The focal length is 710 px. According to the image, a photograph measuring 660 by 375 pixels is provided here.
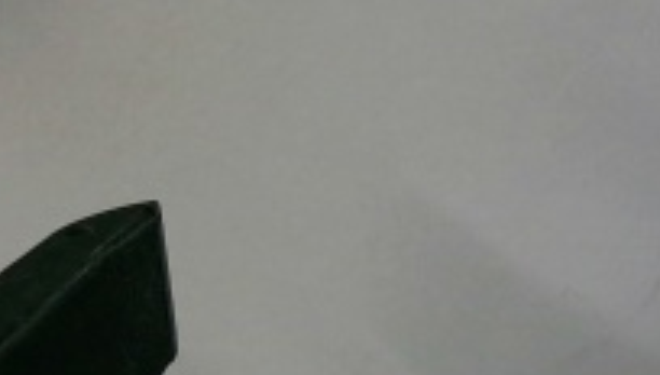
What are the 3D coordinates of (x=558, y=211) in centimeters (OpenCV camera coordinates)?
(4.8, 0.5, 14.4)

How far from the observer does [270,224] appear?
16.8 cm

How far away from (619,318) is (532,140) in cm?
4.7

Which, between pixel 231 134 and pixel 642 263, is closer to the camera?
pixel 642 263

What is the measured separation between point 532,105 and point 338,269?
6.0 cm

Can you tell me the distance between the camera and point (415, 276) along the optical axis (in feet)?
0.485

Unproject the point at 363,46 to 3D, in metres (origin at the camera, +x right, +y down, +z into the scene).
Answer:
(0.010, -0.038, 0.191)

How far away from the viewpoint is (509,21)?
0.179 m

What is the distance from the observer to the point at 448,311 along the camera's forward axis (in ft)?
0.463

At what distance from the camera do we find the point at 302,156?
0.580 ft

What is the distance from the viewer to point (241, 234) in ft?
0.557

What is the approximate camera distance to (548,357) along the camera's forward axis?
0.422ft

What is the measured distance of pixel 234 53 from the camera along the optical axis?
20.7 centimetres

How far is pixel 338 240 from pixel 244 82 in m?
0.062

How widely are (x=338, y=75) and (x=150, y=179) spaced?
2.17 inches

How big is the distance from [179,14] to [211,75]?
0.109ft

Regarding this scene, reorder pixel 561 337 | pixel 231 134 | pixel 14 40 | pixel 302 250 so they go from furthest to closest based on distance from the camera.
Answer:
pixel 14 40
pixel 231 134
pixel 302 250
pixel 561 337

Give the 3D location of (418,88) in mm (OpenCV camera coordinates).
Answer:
(23, -25, 176)

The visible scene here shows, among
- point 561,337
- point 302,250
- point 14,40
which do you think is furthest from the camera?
point 14,40

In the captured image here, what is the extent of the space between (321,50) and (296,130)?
1.10 inches

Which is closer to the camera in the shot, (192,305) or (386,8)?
(192,305)

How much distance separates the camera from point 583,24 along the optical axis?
0.170 meters
